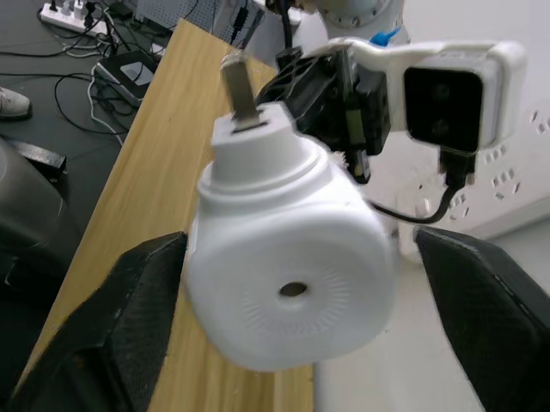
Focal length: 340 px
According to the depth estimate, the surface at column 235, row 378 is 33.0 centimetres from the camera.
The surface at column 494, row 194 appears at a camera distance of 23.0 centimetres.
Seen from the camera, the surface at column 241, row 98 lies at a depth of 9.2 centimetres.
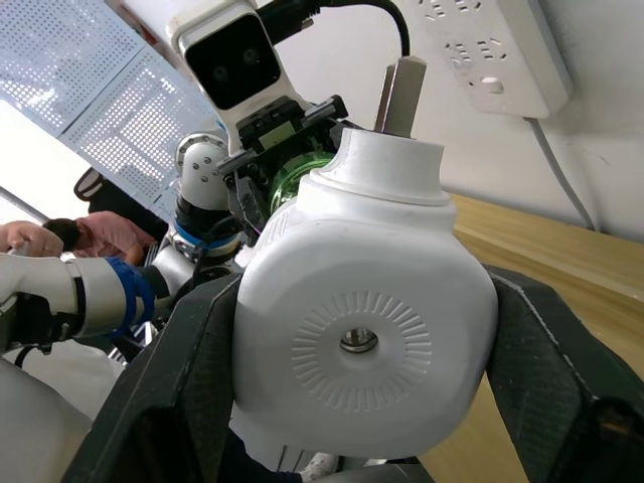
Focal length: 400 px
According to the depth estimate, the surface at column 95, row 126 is 118.1 centimetres from the camera.
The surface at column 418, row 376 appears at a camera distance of 8.5 centimetres.
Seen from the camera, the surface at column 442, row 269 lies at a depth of 7.8 centimetres.
